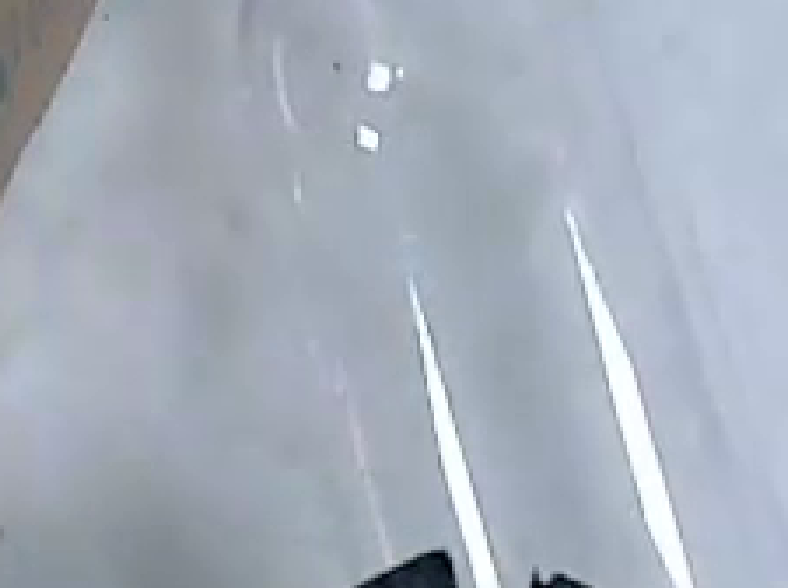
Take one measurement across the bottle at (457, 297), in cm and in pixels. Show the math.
Physical size ≈ 4.5 cm
Endpoints: (317, 341), (658, 236)
Size in the image = √((658 - 317)² + (341 - 236)²) = 357 px
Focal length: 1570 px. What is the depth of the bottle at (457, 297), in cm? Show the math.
Depth = focal length × physical size / size in the image = 1570 × 4.5 / 357 = 19.8 cm
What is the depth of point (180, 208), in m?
0.185
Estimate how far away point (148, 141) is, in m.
0.187
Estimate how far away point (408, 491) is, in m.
0.181
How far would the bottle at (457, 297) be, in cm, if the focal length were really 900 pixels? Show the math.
Depth = focal length × physical size / size in the image = 900 × 4.5 / 357 = 11.3 cm
